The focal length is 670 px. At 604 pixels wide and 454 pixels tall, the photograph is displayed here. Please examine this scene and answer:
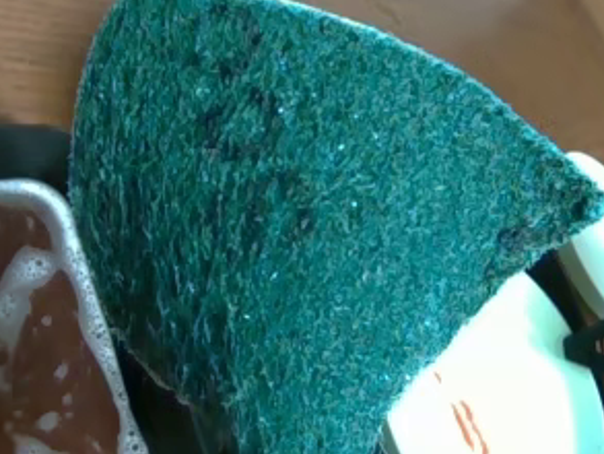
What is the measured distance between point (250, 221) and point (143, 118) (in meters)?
0.019

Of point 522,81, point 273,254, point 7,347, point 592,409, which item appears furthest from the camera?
point 522,81

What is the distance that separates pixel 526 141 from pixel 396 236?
0.020m

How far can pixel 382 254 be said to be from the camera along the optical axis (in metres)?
0.078

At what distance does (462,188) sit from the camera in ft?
0.259

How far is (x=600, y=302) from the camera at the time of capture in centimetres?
52.5

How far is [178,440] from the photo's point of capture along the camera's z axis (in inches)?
9.66

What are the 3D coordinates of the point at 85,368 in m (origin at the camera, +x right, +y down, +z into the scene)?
(-0.081, 0.053, 0.250)

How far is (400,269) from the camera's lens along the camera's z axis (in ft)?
0.256

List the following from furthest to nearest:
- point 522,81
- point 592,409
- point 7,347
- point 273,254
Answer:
1. point 522,81
2. point 592,409
3. point 7,347
4. point 273,254

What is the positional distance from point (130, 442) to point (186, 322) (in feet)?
0.618

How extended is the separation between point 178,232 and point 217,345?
1.4cm

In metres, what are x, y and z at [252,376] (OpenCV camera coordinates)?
(-0.006, 0.017, 0.077)

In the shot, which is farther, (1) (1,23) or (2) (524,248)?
(1) (1,23)

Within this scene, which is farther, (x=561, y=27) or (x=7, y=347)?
(x=561, y=27)

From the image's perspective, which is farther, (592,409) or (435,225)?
(592,409)

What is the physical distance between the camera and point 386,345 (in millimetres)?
77

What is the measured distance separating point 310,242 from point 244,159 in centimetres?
1.2

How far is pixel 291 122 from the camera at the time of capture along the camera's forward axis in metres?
0.079

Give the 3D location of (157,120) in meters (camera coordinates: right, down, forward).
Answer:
(-0.018, -0.013, 0.082)

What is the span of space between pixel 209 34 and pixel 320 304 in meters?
0.035

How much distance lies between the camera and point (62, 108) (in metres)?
0.309

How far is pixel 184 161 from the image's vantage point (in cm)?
8.1
